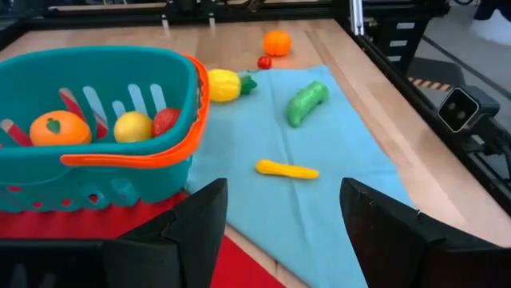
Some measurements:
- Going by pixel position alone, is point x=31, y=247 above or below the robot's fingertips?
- Below
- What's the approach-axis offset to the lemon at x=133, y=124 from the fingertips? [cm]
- 18.0 cm
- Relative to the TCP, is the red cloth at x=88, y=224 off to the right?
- No
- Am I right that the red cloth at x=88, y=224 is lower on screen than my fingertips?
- Yes
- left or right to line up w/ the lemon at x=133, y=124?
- Left
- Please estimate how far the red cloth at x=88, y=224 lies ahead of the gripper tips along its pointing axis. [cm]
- 10.1 cm
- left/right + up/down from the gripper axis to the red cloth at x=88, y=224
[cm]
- Left by 16.8 cm, down by 9.3 cm
